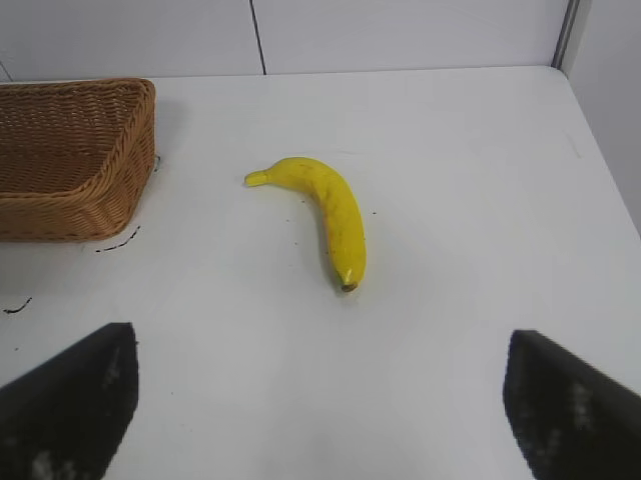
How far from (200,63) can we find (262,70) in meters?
0.087

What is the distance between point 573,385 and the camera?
0.094 metres

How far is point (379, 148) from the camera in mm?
585

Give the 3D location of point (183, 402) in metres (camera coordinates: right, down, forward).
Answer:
(-0.102, 0.126, 0.375)

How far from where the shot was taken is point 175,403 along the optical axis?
0.375m

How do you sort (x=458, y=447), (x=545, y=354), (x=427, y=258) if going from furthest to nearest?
(x=427, y=258), (x=458, y=447), (x=545, y=354)

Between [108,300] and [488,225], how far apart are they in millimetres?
350

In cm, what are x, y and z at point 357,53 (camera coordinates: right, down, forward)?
(4.5, -23.8, 69.7)

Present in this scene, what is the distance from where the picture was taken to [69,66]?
74.0 centimetres

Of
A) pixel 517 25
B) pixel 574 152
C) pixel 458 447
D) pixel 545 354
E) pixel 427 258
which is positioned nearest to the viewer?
pixel 545 354

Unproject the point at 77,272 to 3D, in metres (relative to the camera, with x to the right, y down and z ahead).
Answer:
(-0.225, 0.040, 0.473)

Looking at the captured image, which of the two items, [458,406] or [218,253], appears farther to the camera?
[218,253]

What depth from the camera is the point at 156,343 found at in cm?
41.3

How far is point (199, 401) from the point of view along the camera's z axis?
37.5cm

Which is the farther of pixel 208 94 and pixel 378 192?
pixel 208 94

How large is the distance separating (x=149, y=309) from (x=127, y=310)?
0.061ft

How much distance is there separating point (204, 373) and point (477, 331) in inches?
8.39

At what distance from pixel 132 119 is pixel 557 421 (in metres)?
0.493

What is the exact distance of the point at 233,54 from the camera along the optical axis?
708 mm

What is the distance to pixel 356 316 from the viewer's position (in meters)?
0.421

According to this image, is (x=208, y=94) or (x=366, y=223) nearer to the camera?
(x=366, y=223)

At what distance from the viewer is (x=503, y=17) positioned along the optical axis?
2.146 ft

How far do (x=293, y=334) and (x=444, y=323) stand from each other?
12.1 centimetres
